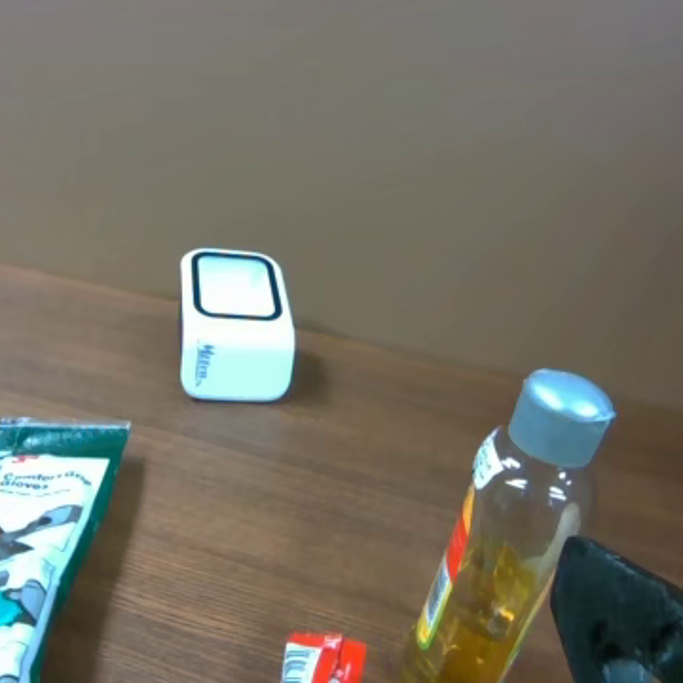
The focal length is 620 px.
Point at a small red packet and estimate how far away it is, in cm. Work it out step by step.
Pixel: (325, 657)
Edges: (285, 658), (365, 658)
Apparent size = 365 - 285 = 80 px
Real size ≈ 3.3 cm
Distance = focal length · real size / apparent size = 620 · 3.3 / 80 = 25.6 cm
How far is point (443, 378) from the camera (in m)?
0.58
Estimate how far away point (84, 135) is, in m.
0.61
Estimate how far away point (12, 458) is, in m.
0.36
